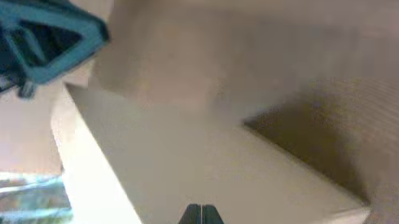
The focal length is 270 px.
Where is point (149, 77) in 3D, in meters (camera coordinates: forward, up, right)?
(0.596, 0.076, -0.112)

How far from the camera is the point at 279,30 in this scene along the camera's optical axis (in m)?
0.36

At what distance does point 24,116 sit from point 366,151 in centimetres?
95.0

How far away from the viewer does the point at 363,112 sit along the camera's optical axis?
0.865 ft

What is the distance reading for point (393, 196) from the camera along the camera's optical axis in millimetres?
232

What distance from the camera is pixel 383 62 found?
25.9cm

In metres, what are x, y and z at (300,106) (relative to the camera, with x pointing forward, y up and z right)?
(0.315, 0.007, 0.122)

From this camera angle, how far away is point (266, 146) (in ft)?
1.03

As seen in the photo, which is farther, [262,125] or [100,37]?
[262,125]

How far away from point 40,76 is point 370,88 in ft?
0.99

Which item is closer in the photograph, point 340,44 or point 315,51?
point 340,44

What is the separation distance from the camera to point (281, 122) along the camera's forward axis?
33.1cm

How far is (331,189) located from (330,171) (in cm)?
2.6

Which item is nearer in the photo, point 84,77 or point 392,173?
point 392,173

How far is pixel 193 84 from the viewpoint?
47.4cm

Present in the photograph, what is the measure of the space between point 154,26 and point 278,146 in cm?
43.6

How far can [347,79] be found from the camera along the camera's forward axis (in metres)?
0.28

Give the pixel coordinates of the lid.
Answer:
(213, 160)
